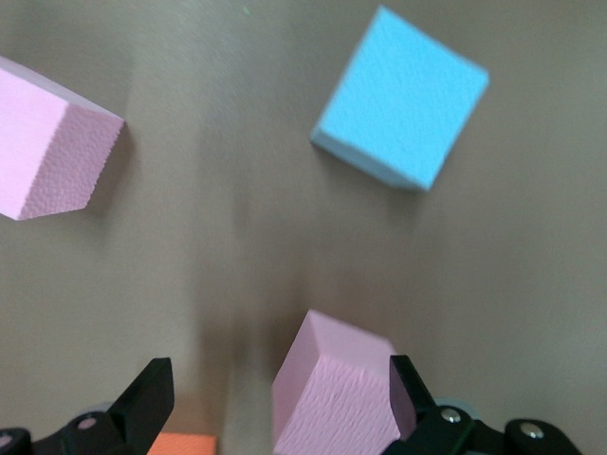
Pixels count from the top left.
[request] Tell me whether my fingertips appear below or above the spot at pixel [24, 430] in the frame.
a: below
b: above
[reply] b
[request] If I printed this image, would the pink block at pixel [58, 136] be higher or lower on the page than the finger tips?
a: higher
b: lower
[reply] a
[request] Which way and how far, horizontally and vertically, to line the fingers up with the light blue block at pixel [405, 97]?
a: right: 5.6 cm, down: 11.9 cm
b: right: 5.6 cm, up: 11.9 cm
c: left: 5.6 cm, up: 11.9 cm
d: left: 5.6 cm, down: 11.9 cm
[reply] b
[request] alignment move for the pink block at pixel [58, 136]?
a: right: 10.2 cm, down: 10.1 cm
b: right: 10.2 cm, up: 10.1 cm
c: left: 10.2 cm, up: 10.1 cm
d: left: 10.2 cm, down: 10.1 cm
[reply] c
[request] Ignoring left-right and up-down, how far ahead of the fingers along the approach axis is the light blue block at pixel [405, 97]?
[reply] 1.6 cm
